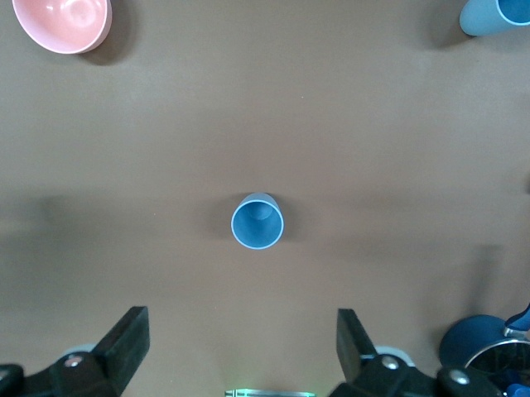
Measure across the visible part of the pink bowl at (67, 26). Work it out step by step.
Actual size ≈ 12.4 cm
Edge pixels: (22, 26), (109, 26)
Apparent size = 109 − 22 = 87 px
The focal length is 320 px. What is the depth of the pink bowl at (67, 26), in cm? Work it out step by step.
Distance from the camera = focal length × actual size / apparent size = 320 × 12.4 / 87 = 45.6 cm
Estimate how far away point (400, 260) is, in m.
0.605
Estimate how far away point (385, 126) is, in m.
0.543
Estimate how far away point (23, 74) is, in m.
0.532
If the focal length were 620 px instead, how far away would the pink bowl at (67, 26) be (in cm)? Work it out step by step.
Distance from the camera = focal length × actual size / apparent size = 620 × 12.4 / 87 = 88.4 cm
